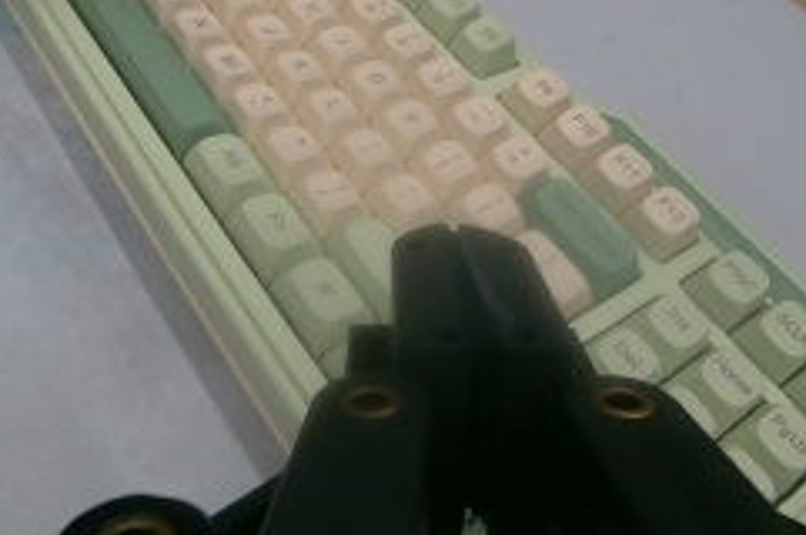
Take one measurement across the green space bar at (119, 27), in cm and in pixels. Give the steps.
Actual span ≈ 1.8 cm
Edge pixels: (100, 42), (146, 8)
Span in the image = sqrt((146 - 100)^2 + (42 - 8)^2) = 57 px
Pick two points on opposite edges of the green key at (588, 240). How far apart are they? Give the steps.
Actual span ≈ 3.5 cm
Edge pixels: (543, 189), (625, 282)
Span in the image = sqrt((625 - 543)^2 + (282 - 189)^2) = 124 px
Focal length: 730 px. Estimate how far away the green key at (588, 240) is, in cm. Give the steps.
Depth = focal length * actual span / span in the image = 730 * 3.5 / 124 = 20.6 cm
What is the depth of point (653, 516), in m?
0.058
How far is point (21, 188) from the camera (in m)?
0.207
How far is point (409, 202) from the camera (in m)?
0.199
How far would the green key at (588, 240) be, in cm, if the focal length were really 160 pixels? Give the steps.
Depth = focal length * actual span / span in the image = 160 * 3.5 / 124 = 4.5 cm
